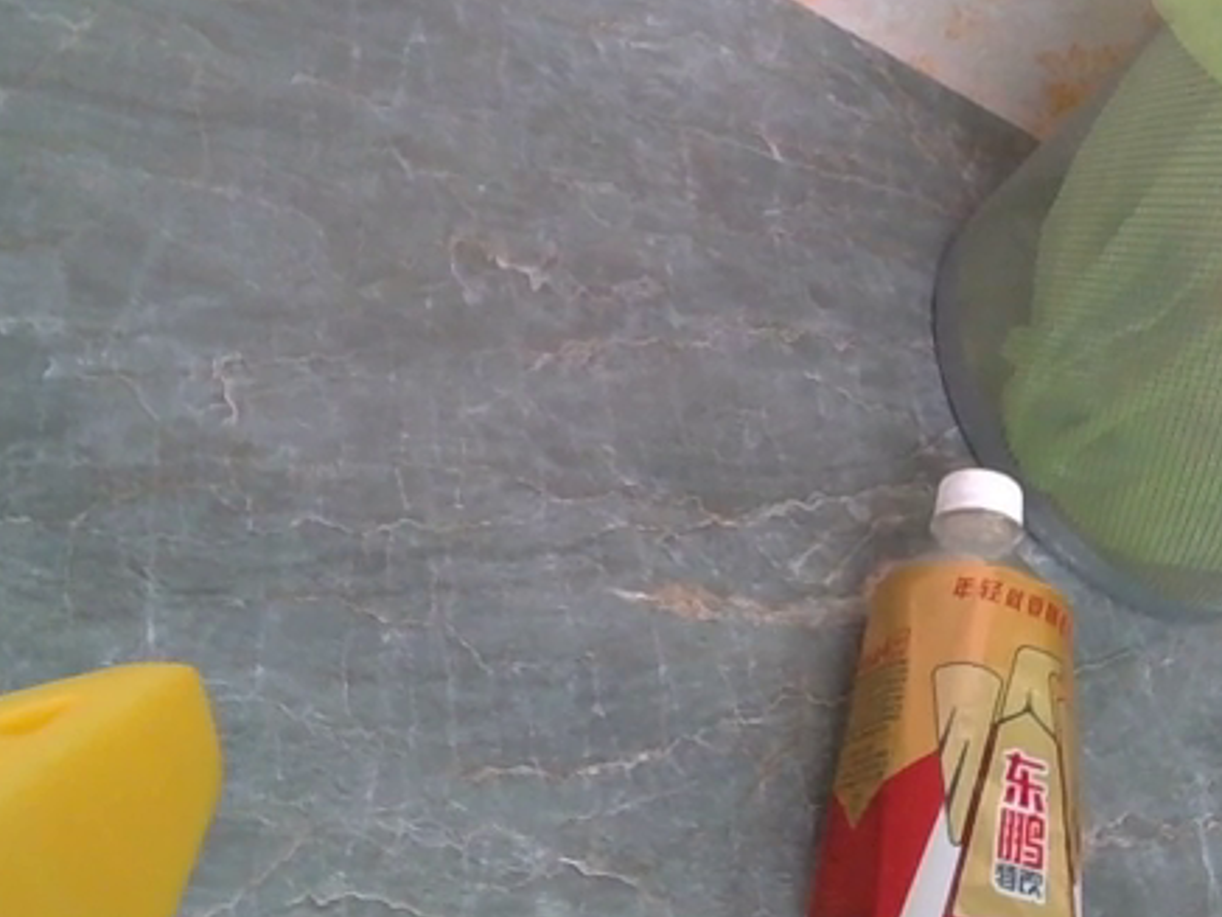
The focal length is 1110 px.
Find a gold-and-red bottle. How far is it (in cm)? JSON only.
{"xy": [948, 834], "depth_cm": 29.4}
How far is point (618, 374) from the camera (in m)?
0.389
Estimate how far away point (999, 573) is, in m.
0.343
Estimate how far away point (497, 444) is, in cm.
35.6
